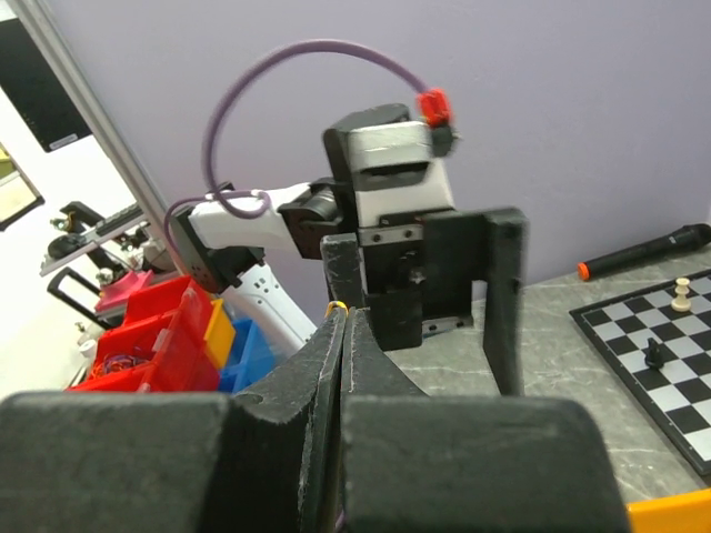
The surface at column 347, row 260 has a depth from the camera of 25.8cm.
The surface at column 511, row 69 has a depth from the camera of 71.5cm.
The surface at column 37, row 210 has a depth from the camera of 245.5cm.
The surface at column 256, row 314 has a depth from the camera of 59.8cm.
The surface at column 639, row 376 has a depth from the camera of 62.0cm.
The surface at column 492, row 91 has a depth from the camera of 73.1cm.
